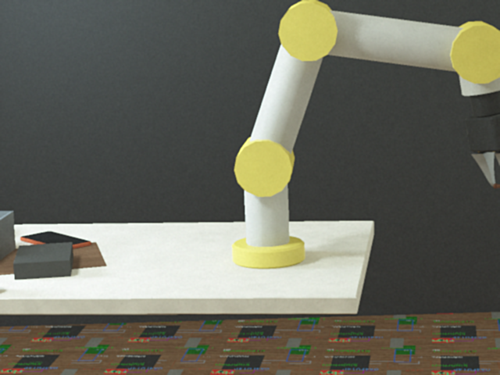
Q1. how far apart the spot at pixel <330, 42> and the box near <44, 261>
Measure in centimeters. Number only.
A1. 64

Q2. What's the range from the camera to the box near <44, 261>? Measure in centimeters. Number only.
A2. 243

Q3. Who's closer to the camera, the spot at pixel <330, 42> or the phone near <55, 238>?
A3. spot at pixel <330, 42>

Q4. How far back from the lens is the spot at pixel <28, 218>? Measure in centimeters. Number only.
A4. 509

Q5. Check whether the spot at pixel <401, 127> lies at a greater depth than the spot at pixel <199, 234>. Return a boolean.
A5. True

